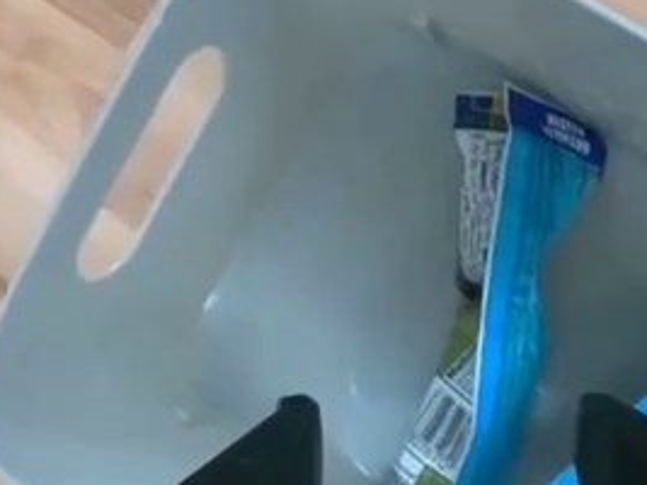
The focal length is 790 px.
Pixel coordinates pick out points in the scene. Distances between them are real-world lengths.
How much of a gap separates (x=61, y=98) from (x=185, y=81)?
0.141ft

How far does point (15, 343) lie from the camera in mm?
170

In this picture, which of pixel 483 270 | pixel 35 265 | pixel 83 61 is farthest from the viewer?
pixel 83 61

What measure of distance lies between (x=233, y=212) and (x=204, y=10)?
69 mm

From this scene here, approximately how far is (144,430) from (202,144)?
0.075m

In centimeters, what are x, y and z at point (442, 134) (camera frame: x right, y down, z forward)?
(3.3, -2.9, 21.4)

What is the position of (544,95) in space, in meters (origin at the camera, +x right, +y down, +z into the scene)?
(0.056, -0.037, 0.199)

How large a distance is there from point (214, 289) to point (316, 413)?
137 mm

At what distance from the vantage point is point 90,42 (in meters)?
0.254

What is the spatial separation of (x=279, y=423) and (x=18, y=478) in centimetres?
9.5

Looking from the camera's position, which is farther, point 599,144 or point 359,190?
point 359,190

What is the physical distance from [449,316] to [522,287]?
0.119ft

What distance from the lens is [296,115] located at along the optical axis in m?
0.215

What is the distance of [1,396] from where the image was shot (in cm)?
16.9

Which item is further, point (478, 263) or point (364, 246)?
point (364, 246)

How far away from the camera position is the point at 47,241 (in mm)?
164

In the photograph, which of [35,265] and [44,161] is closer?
[35,265]

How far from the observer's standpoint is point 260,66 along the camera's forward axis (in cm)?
18.7

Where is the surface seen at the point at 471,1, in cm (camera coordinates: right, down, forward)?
(3.1, -5.0, 16.6)

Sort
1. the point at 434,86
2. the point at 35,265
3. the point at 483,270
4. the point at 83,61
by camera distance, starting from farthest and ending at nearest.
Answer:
the point at 83,61
the point at 434,86
the point at 483,270
the point at 35,265

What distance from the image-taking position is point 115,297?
0.625ft

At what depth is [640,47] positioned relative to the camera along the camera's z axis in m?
0.131

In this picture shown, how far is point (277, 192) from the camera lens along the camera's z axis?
227mm
